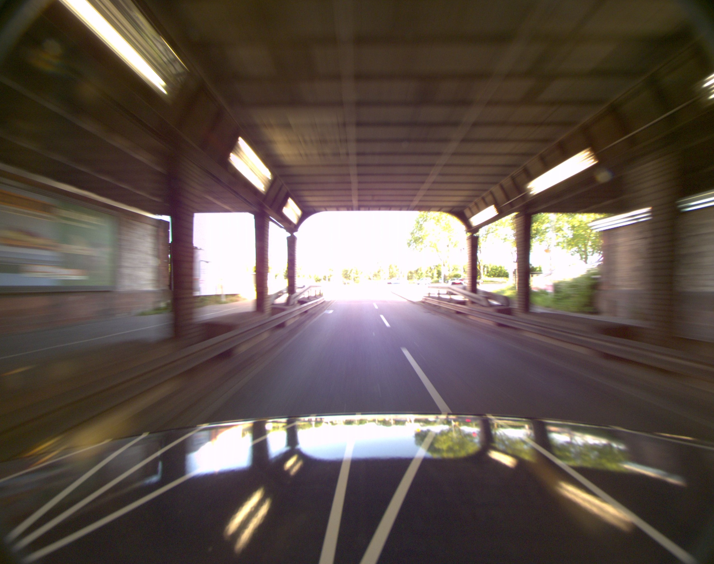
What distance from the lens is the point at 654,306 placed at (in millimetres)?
3952

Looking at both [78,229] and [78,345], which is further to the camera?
[78,229]

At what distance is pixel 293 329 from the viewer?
338 inches

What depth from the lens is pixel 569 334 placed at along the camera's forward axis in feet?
17.1

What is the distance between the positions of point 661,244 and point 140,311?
593 inches

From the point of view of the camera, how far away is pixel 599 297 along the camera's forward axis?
1141 centimetres

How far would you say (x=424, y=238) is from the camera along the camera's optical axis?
67287 mm

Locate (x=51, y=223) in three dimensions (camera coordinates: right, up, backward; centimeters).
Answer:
(-878, 169, -743)

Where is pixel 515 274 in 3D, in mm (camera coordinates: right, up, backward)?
(4723, 233, -7524)

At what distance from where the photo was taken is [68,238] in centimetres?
785

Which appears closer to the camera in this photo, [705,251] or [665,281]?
[665,281]

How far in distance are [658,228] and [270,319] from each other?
8875 millimetres

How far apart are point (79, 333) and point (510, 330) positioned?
12.4 metres

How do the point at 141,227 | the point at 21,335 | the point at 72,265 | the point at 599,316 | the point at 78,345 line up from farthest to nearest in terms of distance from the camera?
1. the point at 599,316
2. the point at 141,227
3. the point at 72,265
4. the point at 21,335
5. the point at 78,345

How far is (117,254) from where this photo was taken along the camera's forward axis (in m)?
9.35

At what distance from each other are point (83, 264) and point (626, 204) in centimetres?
1833

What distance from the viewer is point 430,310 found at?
598 inches

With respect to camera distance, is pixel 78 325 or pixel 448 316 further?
pixel 448 316

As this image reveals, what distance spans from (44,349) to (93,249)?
163 inches

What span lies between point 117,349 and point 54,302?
3826 mm

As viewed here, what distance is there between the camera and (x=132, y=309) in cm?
1001

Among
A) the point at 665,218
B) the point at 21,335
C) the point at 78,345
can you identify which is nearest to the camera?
the point at 665,218

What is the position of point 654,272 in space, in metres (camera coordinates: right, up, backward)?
(4.68, 0.14, -3.95)
